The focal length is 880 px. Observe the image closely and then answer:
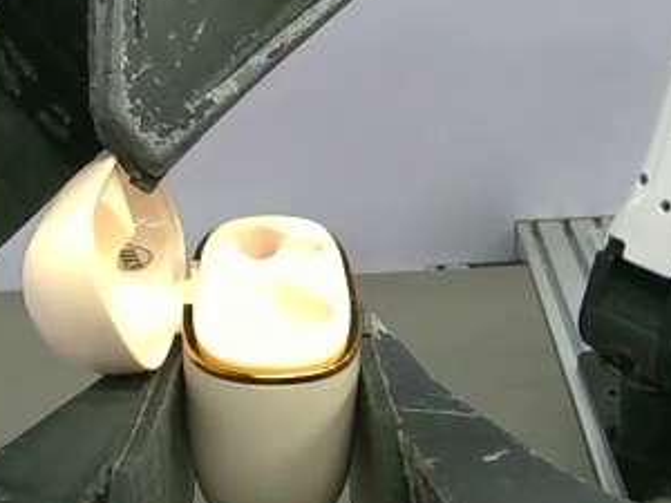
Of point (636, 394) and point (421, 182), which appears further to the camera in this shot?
point (421, 182)

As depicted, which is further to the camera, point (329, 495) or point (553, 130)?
point (553, 130)

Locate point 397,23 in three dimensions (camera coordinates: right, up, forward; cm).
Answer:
(5.3, 20.1, 76.7)

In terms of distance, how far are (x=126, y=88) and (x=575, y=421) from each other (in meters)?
0.565

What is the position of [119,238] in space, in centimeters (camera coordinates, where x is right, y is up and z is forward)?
(-2.9, 0.2, 11.7)

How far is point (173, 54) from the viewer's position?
0.128m

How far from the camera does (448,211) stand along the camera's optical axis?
86.3 centimetres

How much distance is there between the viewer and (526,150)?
2.728ft

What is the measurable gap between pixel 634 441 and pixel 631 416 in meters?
0.018

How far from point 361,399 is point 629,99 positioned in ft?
2.485

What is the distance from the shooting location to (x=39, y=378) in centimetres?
71.6

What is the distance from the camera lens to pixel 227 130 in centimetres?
81.6

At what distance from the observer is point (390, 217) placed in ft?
2.837

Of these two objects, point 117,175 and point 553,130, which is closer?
point 117,175

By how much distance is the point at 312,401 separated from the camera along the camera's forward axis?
0.359 feet

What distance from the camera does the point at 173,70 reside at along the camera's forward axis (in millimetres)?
127

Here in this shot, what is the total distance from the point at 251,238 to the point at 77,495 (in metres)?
0.060

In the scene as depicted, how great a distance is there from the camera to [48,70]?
0.747 ft

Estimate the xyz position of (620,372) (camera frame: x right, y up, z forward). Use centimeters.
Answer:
(16.7, -7.1, 53.3)

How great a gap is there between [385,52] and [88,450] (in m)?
0.725

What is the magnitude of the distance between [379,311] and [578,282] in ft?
0.570

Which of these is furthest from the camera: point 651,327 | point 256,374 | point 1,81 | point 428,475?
point 651,327

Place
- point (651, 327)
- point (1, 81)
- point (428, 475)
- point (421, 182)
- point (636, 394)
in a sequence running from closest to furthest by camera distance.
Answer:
1. point (428, 475)
2. point (1, 81)
3. point (651, 327)
4. point (636, 394)
5. point (421, 182)
